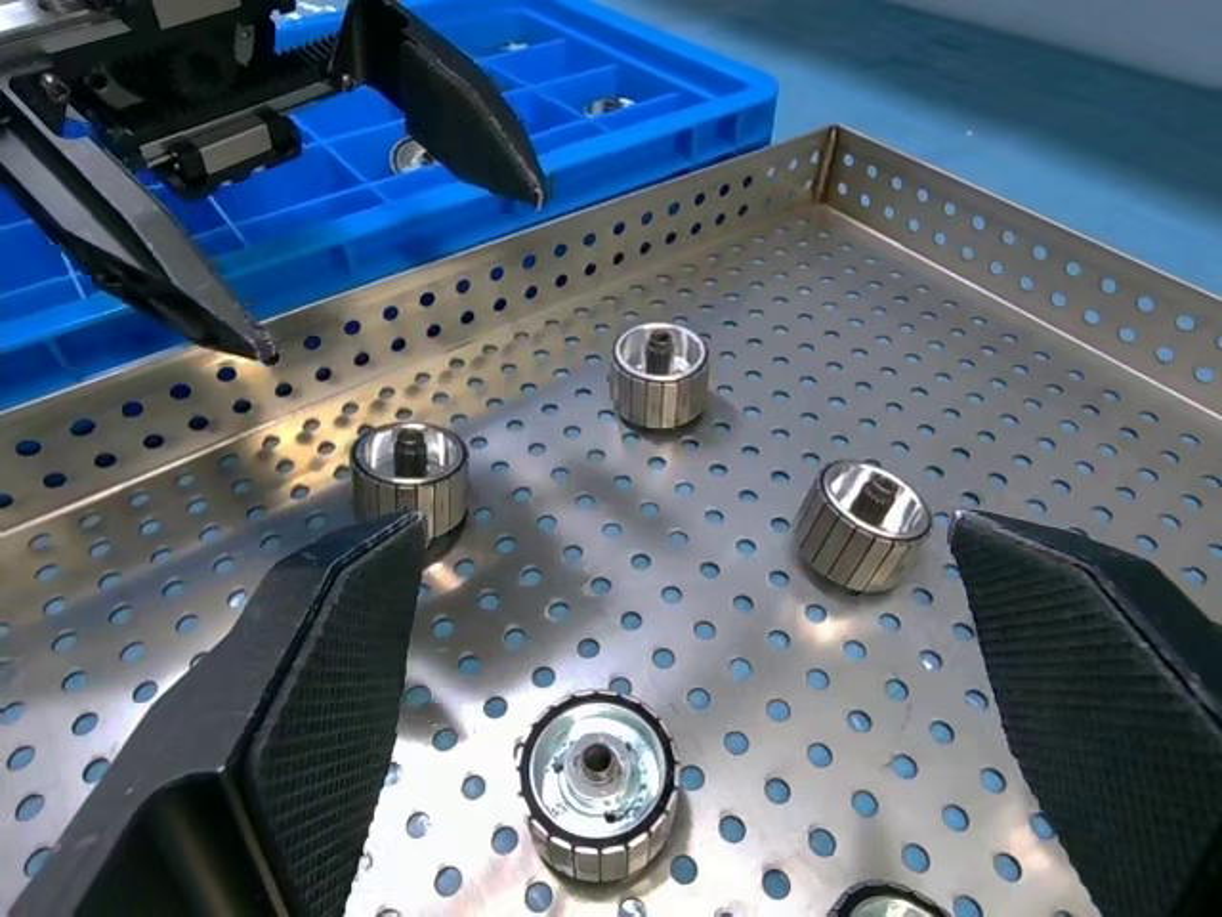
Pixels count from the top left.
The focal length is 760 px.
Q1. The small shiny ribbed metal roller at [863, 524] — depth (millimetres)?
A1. 208 mm

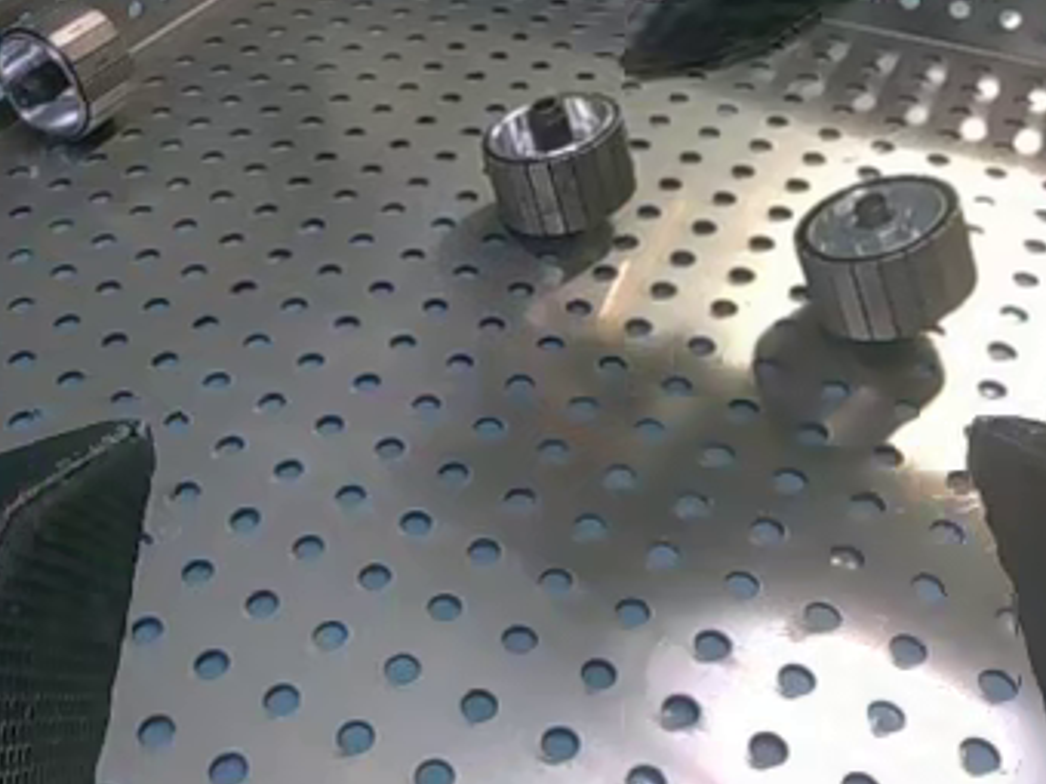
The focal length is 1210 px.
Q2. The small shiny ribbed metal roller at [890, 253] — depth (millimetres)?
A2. 249 mm

